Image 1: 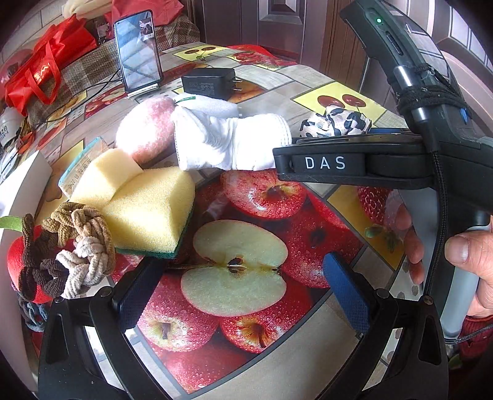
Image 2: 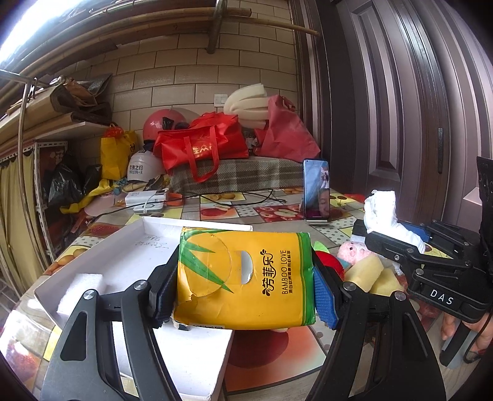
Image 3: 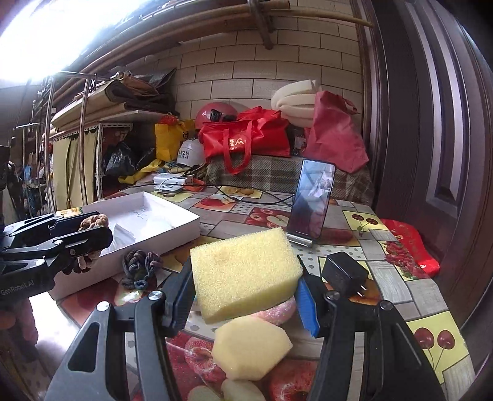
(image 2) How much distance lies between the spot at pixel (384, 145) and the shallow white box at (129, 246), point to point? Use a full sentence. Measured point to point, the spot at pixel (384, 145) and the shallow white box at (129, 246) are 1.026 meters apart.
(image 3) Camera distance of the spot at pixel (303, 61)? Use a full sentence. The camera sees the spot at pixel (303, 61) at a depth of 0.849 meters.
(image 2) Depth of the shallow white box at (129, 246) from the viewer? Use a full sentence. The estimated depth of the shallow white box at (129, 246) from the camera is 0.321 meters.
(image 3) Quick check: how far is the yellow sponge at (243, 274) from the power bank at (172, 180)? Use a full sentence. The straight-line distance between the yellow sponge at (243, 274) and the power bank at (172, 180) is 0.635 meters.
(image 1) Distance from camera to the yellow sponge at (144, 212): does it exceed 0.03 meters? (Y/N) Y
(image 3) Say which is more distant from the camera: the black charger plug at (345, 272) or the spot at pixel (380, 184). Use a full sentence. Depth comparison of the black charger plug at (345, 272) and the spot at pixel (380, 184): the farther is the spot at pixel (380, 184).
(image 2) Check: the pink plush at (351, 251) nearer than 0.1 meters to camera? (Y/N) N
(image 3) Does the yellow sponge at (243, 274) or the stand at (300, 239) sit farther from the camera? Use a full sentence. Of the yellow sponge at (243, 274) and the stand at (300, 239), the more distant from the viewpoint is the stand.
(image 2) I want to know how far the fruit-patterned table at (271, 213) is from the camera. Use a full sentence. The fruit-patterned table at (271, 213) lies at roughly 0.529 meters from the camera.
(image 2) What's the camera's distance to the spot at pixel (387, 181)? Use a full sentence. The distance between the lens and the spot at pixel (387, 181) is 0.693 meters.
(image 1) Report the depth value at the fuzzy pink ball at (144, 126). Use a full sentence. Relative to the camera, the fuzzy pink ball at (144, 126) sits at a depth of 0.126 meters.
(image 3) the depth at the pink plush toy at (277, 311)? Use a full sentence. The pink plush toy at (277, 311) is at a depth of 0.162 meters.
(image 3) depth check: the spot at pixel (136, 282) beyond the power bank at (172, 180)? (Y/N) N
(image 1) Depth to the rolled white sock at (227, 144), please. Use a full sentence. The z-distance from the camera to the rolled white sock at (227, 144) is 0.119 meters.
